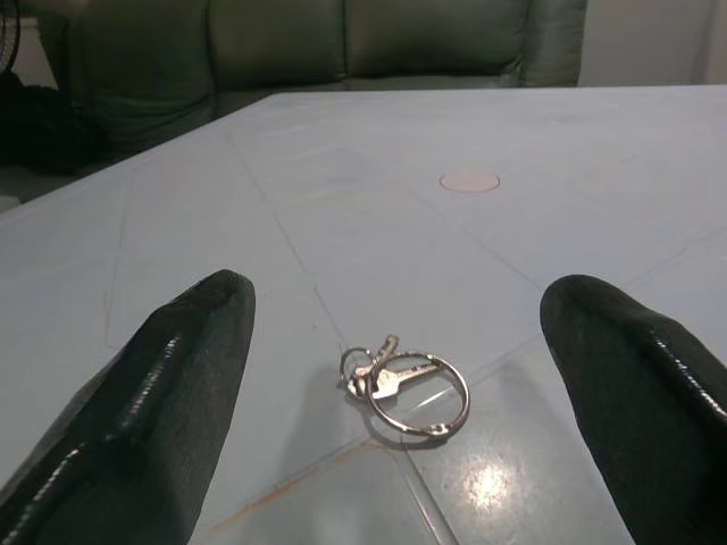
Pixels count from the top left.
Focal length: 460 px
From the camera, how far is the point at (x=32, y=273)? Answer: 0.30 meters, roughly.
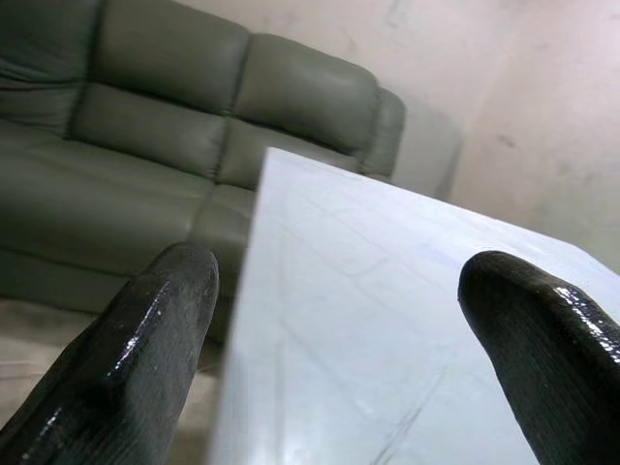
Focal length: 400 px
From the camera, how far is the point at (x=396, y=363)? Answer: 0.28 meters, roughly.
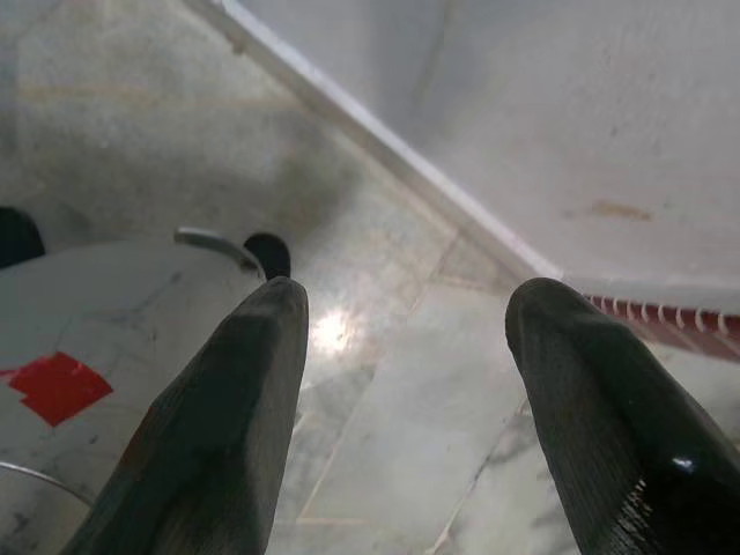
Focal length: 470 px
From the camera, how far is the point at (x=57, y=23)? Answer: 0.55 meters, roughly.
